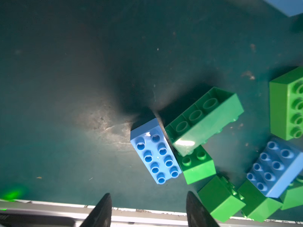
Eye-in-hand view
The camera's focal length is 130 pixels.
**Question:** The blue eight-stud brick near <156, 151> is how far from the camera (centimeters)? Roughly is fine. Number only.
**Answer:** 13

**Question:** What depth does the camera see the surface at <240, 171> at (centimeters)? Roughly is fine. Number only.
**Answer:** 18

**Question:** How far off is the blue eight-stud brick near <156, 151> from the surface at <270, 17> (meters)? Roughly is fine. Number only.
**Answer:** 0.15

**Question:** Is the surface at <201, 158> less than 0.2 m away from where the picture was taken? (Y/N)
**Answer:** Y

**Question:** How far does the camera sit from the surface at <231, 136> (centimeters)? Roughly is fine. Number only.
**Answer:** 15

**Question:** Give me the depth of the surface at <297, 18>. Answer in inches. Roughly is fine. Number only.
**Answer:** 5

